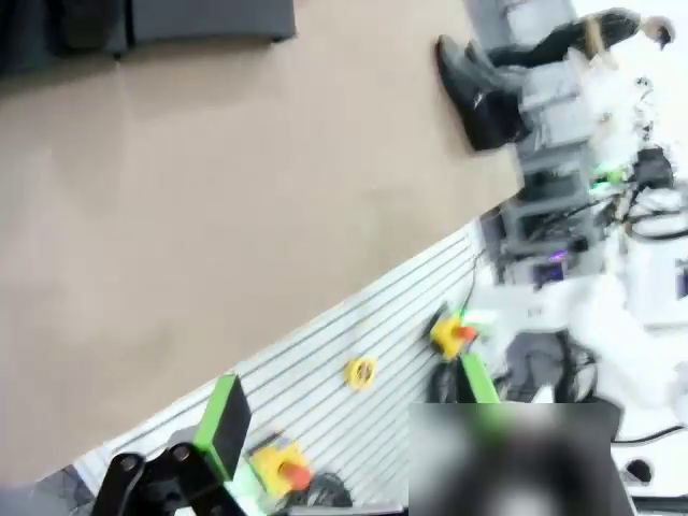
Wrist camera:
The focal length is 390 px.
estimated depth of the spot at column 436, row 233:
70 centimetres.
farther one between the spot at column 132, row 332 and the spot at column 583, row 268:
The spot at column 583, row 268.
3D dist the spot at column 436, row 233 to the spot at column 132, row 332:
54 centimetres.
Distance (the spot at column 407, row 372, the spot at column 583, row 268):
233 centimetres.
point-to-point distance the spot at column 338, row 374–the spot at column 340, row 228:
30 centimetres.
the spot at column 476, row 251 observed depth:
105 centimetres.
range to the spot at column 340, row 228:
55 centimetres.
